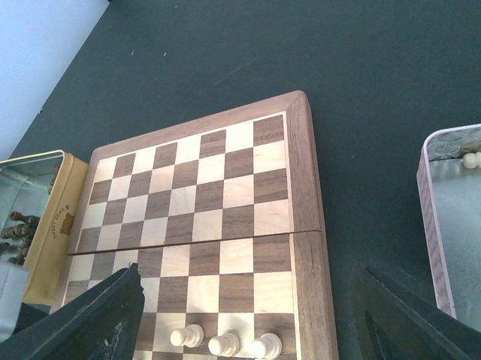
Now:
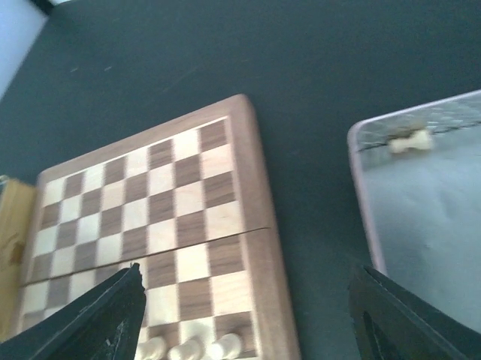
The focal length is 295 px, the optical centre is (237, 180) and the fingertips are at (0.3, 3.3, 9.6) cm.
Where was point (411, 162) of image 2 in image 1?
out of view
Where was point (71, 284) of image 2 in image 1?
[114, 260]
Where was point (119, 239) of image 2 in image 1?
[165, 223]
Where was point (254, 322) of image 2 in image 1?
[296, 326]
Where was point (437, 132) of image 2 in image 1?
out of view
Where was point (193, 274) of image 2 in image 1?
[236, 268]
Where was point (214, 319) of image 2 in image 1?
[254, 316]
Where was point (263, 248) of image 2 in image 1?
[312, 251]
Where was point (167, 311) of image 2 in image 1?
[206, 300]
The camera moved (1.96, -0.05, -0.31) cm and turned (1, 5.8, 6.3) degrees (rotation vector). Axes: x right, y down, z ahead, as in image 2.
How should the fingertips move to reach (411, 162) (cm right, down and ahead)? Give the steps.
Match in image 1: out of view, so can't triangulate
Estimated depth ≈ 22.9 cm
Right of the camera ≈ 13.7 cm
Down from the camera ≈ -1.4 cm
Offset = (right, down, depth) − fingertips = (13.7, -1.4, 22.9) − (0.3, 3.3, 9.6) = (13.4, -4.7, 13.3) cm
Between the fingers? no
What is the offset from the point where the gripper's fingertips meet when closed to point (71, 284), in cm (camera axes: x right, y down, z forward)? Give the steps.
Match in image 1: (114, 260)
Lens distortion: small, but the parallax is too slight for a reliable depth
Estimated depth ≈ 28.7 cm
Right of the camera ≈ -16.4 cm
Down from the camera ≈ 10.2 cm
Offset = (right, down, depth) − fingertips = (-16.4, 10.2, 28.7) − (0.3, 3.3, 9.6) = (-16.7, 6.9, 19.1) cm
Between the fingers? no
